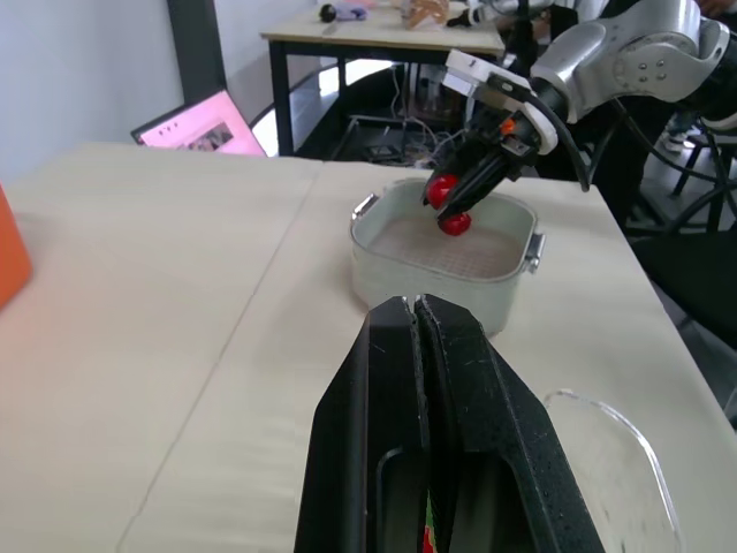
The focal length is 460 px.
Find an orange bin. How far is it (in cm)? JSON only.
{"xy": [14, 256], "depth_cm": 40.8}
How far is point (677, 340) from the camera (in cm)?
40.4
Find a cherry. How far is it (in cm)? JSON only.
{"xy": [456, 225], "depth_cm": 43.6}
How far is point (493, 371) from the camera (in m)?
0.07
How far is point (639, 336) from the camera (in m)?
0.40
